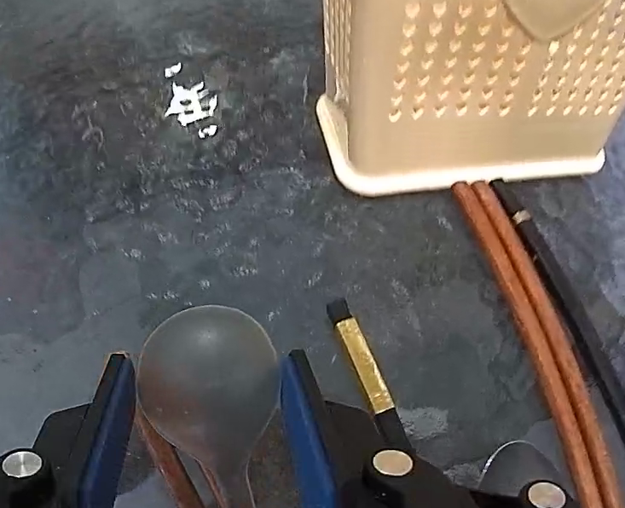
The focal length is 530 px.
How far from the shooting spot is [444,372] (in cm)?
16.5

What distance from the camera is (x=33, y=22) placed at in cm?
28.8

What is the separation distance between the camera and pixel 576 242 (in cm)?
19.7

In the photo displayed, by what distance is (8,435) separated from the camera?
0.464ft

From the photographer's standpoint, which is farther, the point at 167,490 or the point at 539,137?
the point at 539,137

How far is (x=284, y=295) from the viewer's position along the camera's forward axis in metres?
0.179

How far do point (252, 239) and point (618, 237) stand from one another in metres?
0.157

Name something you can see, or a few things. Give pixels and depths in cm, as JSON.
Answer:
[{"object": "spoon", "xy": [209, 369], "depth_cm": 11.8}]

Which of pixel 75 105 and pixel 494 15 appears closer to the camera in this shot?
pixel 494 15

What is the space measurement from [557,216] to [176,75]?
0.194 metres

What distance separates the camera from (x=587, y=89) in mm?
181

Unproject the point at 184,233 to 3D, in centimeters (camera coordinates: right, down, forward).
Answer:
(-4.8, -0.8, 19.2)

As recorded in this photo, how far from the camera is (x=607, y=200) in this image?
21.2 centimetres

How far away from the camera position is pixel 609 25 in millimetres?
153

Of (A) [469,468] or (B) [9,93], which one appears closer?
(A) [469,468]

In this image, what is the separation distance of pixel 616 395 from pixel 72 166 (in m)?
0.236

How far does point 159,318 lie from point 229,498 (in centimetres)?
6.8

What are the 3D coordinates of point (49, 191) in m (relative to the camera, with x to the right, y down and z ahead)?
(-0.111, -0.027, 0.202)
